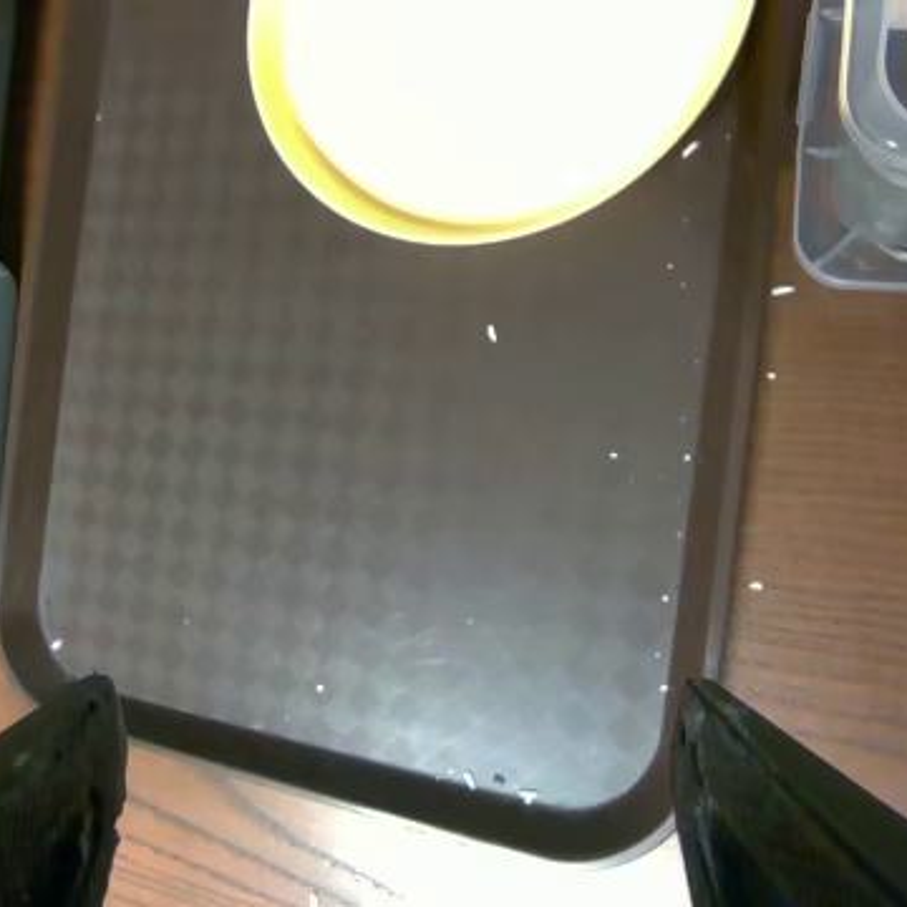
* **the round pale-yellow plate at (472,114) from gripper fingertips:** 11in
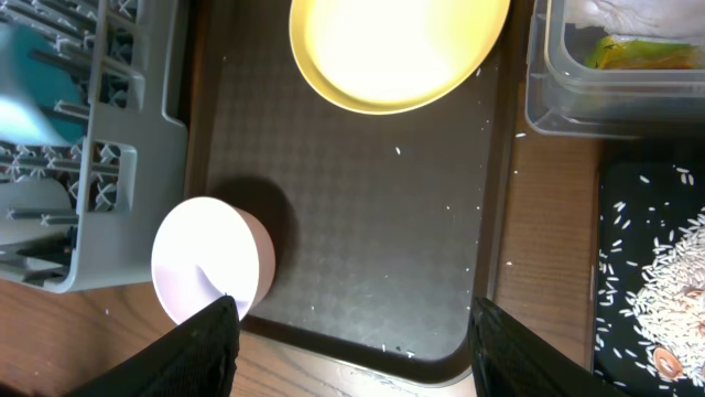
* **the round pale-yellow plate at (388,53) from gripper fingertips:** 11in
